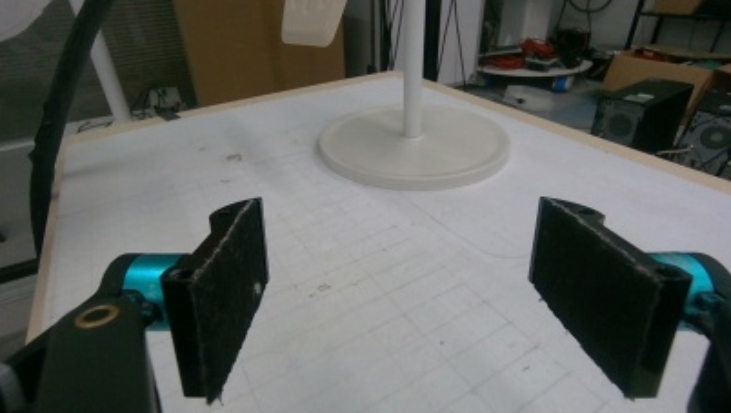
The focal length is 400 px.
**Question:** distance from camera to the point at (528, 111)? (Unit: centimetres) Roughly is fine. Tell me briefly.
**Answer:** The point at (528, 111) sits 236 centimetres from the camera.

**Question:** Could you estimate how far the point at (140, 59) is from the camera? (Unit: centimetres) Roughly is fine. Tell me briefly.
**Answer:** The point at (140, 59) lies at roughly 219 centimetres from the camera.

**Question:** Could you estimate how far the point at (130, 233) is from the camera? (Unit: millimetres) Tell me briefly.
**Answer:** Looking through the camera, the point at (130, 233) is about 320 millimetres away.

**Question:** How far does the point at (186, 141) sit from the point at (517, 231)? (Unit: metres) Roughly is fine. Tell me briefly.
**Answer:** As the crow flies, the point at (517, 231) to the point at (186, 141) is 0.39 metres.

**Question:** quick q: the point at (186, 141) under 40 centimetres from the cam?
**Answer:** No

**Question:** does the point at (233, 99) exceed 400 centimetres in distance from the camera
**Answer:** No

